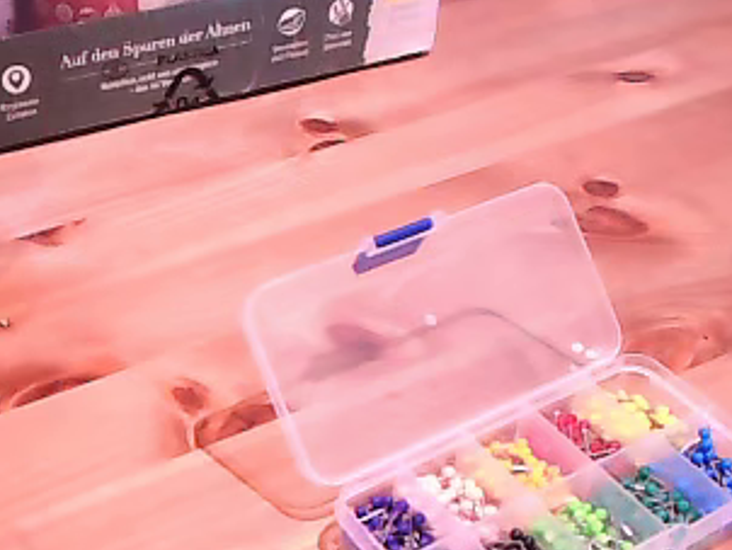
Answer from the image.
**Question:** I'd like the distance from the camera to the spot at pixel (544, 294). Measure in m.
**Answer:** 0.393

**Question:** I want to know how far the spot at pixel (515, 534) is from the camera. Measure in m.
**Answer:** 0.305

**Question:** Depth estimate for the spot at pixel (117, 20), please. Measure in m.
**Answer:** 0.457

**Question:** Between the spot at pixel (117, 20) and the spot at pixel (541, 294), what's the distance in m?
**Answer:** 0.209

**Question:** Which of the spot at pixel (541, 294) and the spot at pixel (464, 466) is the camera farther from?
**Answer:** spot at pixel (541, 294)

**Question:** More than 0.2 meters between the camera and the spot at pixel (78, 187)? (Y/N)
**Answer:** Y.

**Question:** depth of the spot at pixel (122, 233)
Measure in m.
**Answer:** 0.422

